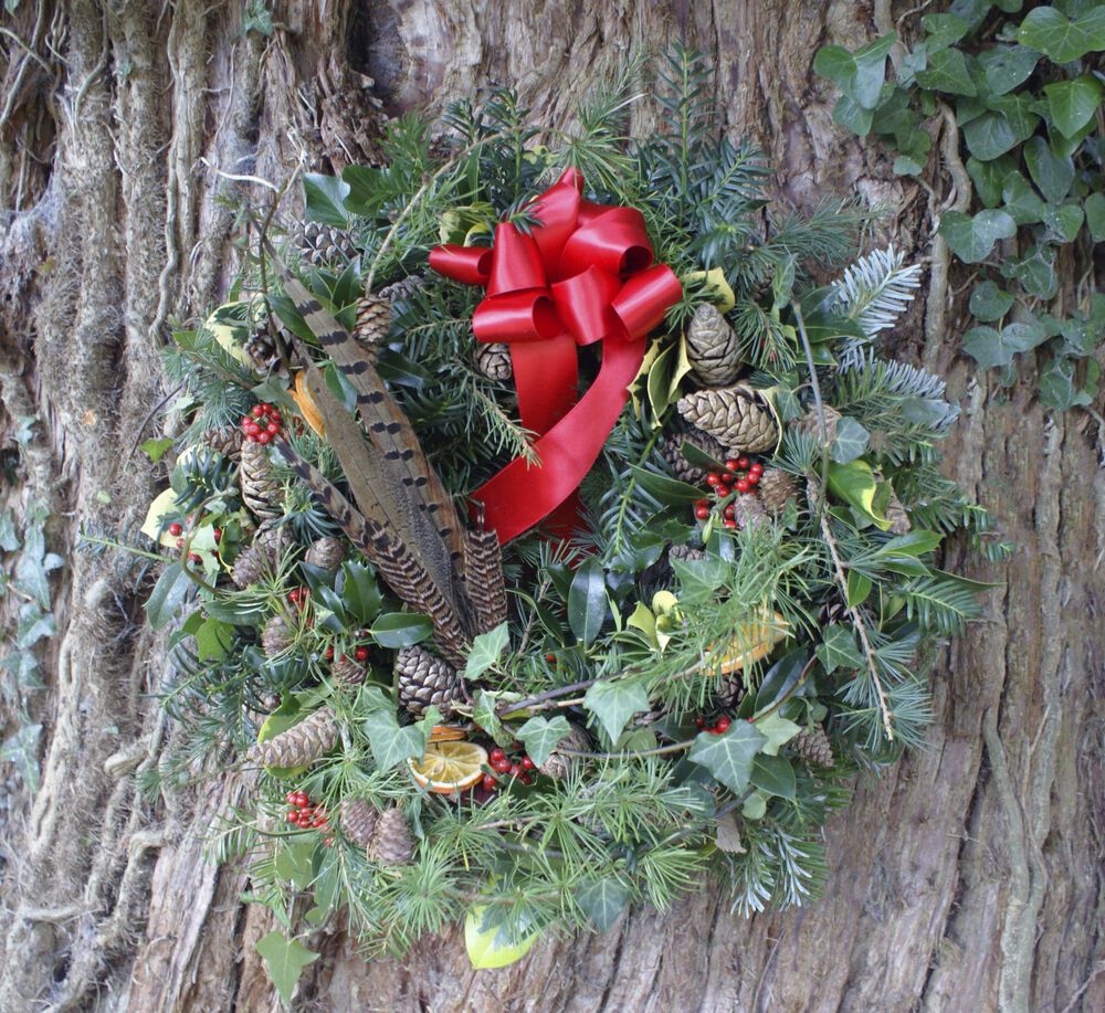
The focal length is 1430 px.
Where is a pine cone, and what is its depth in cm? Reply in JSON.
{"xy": [733, 418], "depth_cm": 85.4}
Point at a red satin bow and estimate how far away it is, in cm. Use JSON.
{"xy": [546, 331], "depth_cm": 88.8}
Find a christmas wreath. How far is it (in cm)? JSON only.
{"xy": [550, 527], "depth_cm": 93.5}
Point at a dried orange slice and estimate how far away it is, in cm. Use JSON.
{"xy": [449, 767], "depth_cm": 87.0}
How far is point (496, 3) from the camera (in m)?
0.999
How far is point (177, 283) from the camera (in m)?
1.108
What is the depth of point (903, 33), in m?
0.964
